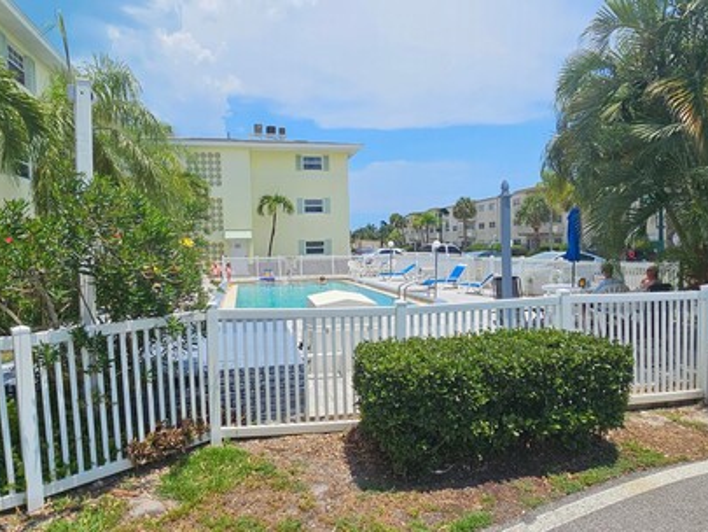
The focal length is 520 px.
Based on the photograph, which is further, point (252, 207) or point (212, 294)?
point (252, 207)

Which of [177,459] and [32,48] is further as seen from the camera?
[32,48]

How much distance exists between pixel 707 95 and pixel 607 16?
225 cm

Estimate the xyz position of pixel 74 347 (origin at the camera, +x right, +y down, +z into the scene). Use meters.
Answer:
(-2.08, 0.60, 3.76)

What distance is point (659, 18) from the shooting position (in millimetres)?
7446

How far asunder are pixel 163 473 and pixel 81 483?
1.95ft

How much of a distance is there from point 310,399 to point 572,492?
2.40m

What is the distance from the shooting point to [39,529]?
333cm

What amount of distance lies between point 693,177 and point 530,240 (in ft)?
216

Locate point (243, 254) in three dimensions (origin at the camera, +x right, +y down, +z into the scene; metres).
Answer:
(-6.59, -0.67, 30.55)

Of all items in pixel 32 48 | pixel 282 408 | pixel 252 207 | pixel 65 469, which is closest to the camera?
pixel 65 469

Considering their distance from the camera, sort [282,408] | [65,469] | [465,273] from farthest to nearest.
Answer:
[465,273] > [282,408] > [65,469]

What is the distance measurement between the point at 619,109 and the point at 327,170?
25569 millimetres

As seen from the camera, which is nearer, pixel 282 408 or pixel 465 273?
pixel 282 408

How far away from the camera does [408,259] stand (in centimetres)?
2592

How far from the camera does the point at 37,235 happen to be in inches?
147

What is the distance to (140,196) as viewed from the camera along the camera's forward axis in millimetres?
4344

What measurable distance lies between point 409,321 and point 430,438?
1382mm

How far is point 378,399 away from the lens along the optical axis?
12.9 feet

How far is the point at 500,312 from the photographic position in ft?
18.0

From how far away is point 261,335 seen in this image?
4798 millimetres

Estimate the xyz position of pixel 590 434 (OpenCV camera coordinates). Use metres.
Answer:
(1.99, 1.43, 4.43)

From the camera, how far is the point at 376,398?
3951 millimetres
